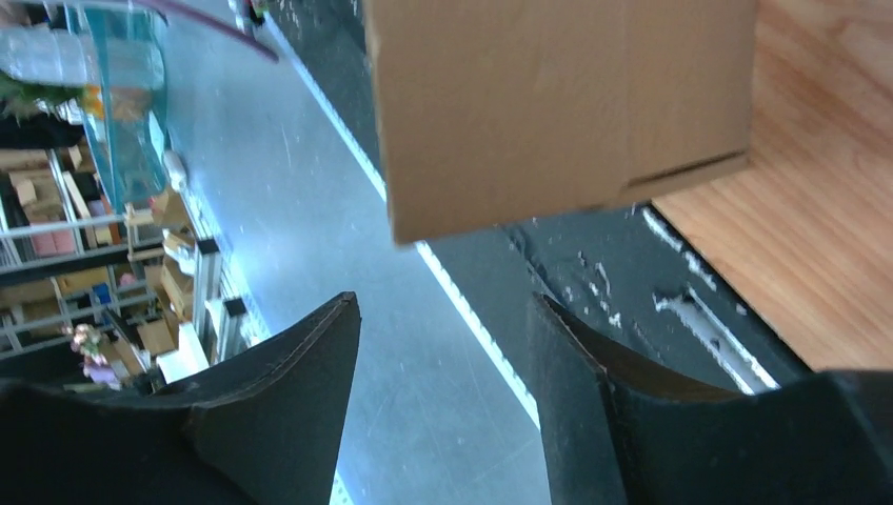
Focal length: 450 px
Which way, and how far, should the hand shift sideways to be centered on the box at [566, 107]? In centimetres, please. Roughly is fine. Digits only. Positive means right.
+3
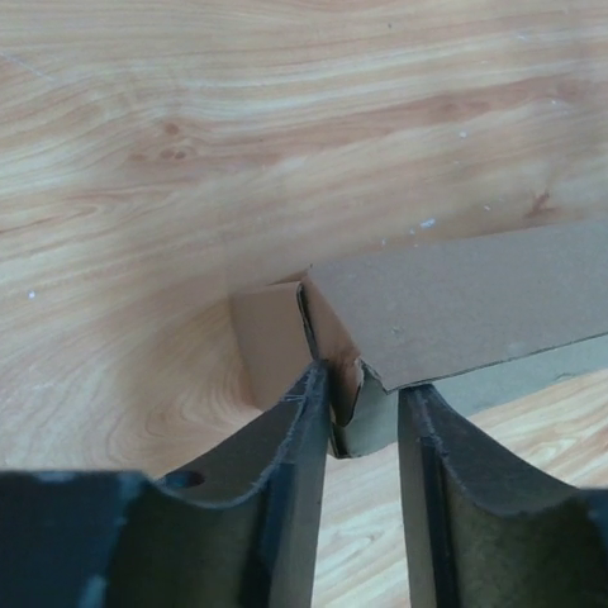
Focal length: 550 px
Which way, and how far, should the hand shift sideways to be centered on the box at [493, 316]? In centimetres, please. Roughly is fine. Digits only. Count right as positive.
+4
